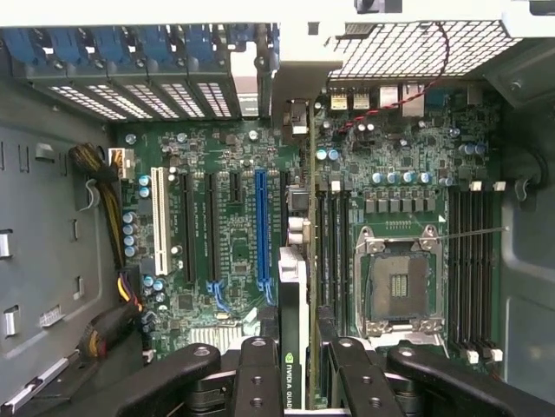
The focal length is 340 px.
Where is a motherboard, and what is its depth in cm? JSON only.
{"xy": [408, 186], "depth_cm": 28.8}
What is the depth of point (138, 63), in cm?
16.9
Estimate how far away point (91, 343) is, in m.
0.216
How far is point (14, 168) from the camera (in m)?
0.170
